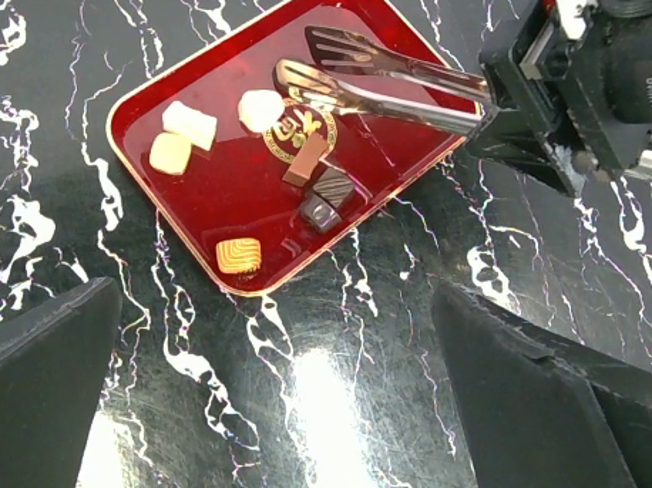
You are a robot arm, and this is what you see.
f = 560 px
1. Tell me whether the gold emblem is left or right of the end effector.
Right
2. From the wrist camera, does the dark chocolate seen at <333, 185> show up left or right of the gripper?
Right
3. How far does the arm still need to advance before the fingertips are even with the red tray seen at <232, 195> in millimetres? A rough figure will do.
184 mm
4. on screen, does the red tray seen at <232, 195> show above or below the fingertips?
Above
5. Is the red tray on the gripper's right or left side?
Left
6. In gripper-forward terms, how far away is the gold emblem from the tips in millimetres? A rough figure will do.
243 mm
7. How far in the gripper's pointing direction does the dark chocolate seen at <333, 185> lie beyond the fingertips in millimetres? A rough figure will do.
186 mm
